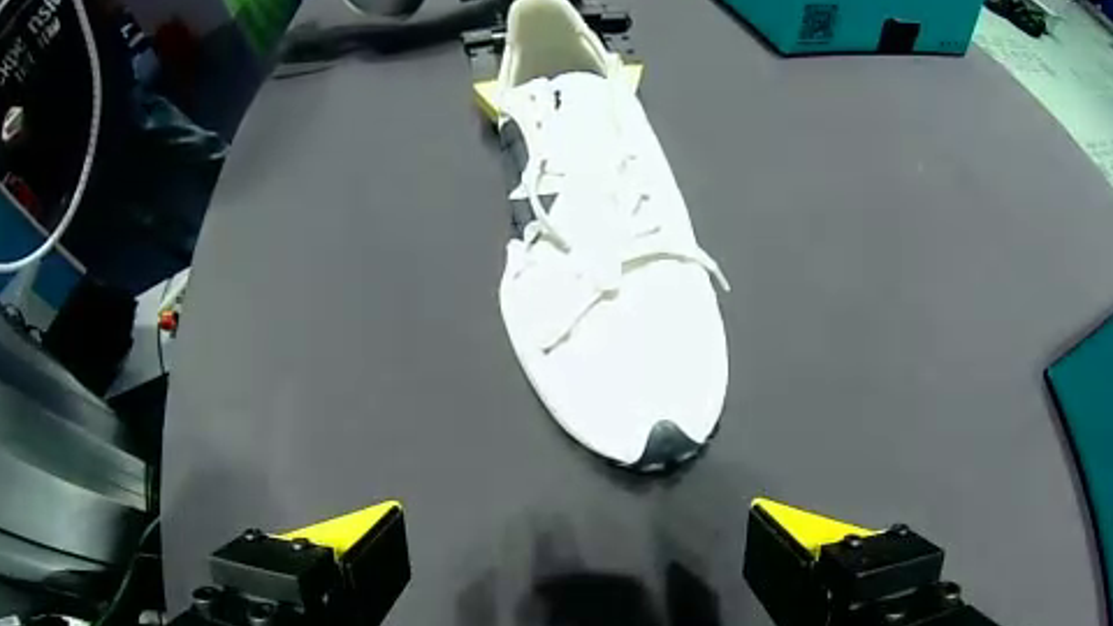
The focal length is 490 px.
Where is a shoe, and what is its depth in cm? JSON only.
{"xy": [608, 309], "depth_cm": 21.2}
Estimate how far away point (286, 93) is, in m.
0.49
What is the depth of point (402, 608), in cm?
21.3
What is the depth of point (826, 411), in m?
0.24
